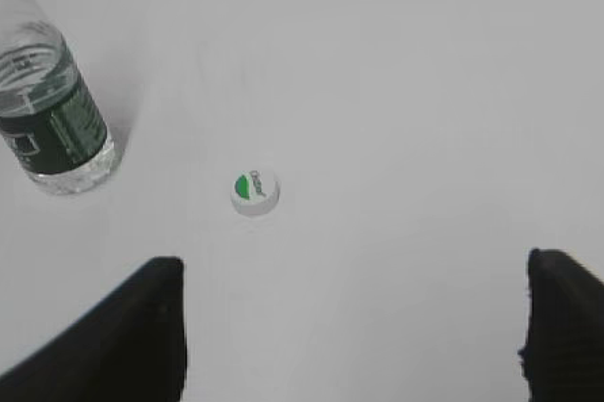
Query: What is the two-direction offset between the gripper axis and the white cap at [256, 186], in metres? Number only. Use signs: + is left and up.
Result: (0.059, -0.113)
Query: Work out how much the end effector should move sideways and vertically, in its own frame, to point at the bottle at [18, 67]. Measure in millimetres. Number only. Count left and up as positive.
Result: (182, -29)
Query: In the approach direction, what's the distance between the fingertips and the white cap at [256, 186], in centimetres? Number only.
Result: 28.2
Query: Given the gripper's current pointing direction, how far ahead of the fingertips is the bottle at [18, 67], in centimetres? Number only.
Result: 26.5
